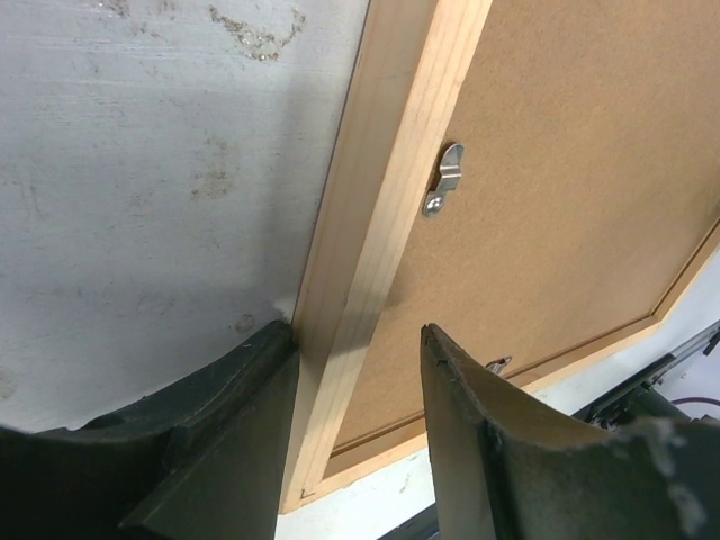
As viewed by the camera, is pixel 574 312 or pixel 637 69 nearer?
pixel 637 69

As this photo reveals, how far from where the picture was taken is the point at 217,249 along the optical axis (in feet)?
0.39

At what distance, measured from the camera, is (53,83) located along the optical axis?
8.2 cm

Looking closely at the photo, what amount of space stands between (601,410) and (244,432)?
0.52 m

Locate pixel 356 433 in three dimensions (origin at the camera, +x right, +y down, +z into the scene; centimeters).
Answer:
(-0.1, 6.5, 19.3)

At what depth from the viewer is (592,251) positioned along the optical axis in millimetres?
230

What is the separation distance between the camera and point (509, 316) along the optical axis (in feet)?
0.72

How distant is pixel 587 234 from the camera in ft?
0.71

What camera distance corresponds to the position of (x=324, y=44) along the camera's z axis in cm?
10.6

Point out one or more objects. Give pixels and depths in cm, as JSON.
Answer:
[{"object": "turn clip", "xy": [447, 179], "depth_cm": 13.6}, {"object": "table", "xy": [90, 191], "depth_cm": 9.6}]

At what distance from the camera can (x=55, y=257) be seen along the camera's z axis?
0.324 feet

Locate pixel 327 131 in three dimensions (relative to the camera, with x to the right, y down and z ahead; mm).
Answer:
(-8, -34, 119)

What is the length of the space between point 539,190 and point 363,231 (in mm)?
84

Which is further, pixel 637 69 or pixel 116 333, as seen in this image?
pixel 637 69

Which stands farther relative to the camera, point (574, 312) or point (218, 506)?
point (574, 312)

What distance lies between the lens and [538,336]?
255 millimetres

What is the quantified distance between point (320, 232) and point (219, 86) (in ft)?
0.15
